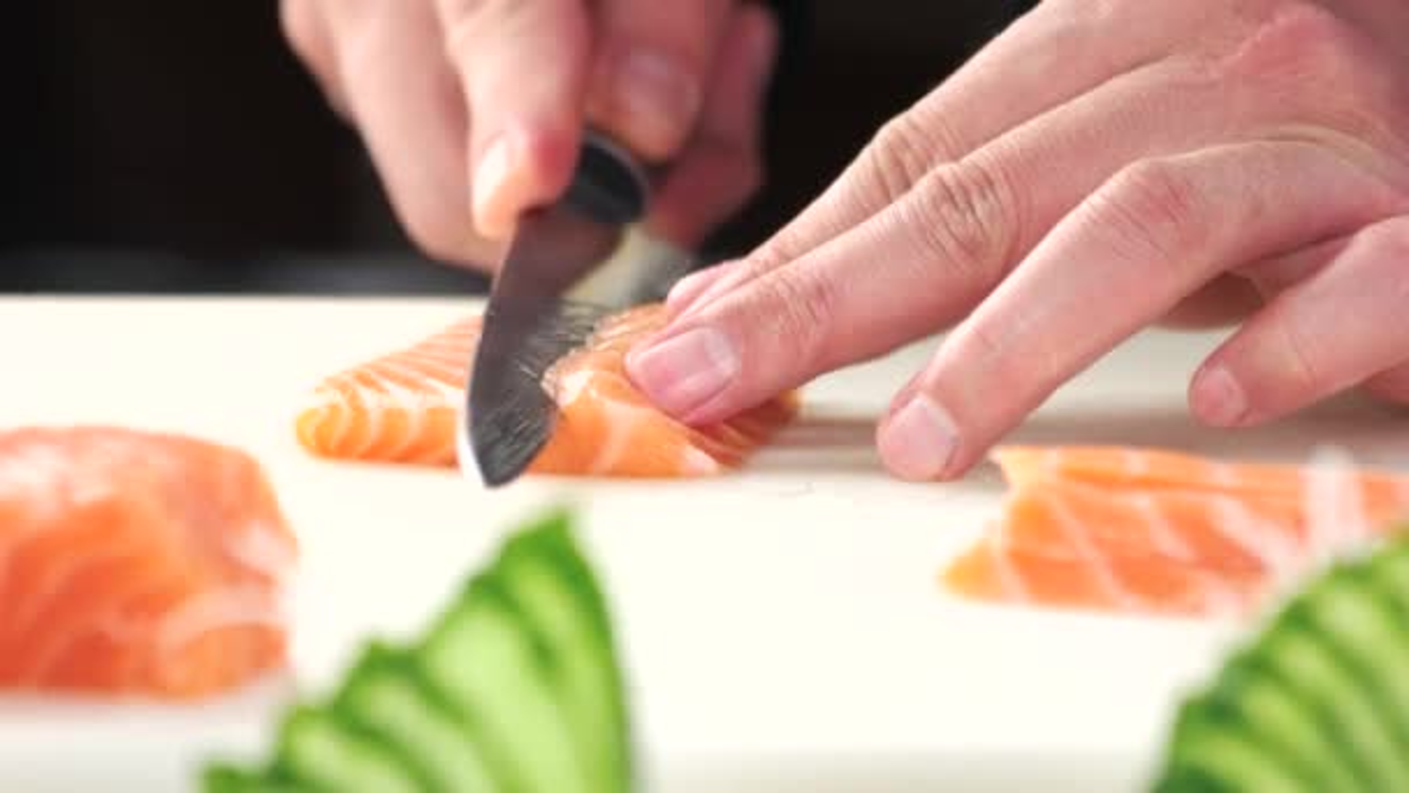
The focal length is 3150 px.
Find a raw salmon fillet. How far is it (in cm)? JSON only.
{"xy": [580, 388], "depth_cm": 48.4}
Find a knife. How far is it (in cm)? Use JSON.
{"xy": [559, 302], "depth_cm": 53.7}
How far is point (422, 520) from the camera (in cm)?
45.0
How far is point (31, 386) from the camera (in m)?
0.52
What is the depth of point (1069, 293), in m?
0.48
